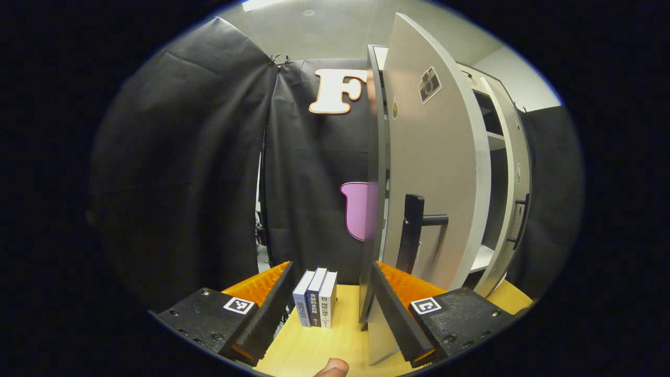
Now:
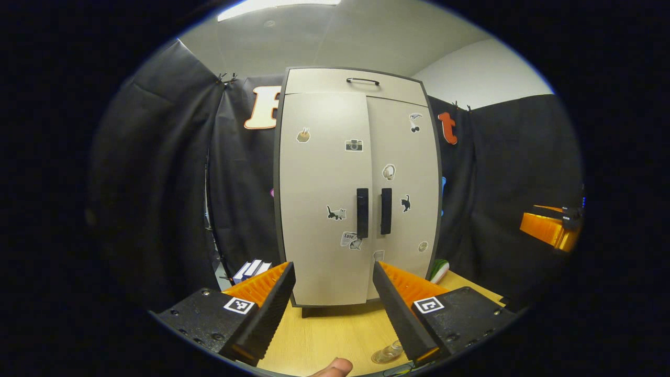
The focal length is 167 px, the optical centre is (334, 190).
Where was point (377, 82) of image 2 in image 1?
[465, 71]
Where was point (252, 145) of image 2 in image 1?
[318, 132]
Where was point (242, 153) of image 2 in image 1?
[305, 140]
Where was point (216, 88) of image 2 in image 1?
[269, 68]
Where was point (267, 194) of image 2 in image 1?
[336, 189]
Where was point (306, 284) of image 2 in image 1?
hidden
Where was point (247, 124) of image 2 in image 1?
[312, 108]
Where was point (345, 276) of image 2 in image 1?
hidden
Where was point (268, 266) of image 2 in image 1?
[334, 276]
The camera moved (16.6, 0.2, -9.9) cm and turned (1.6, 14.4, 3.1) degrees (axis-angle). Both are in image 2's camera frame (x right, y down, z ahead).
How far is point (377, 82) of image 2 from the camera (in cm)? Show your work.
Match in image 1: (465, 71)
Lens distortion: too large to triangulate
Estimated depth ~ 45.8 cm
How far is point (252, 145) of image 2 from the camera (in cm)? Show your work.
Match in image 1: (318, 132)
Lens distortion: too large to triangulate
Estimated depth ~ 73.8 cm
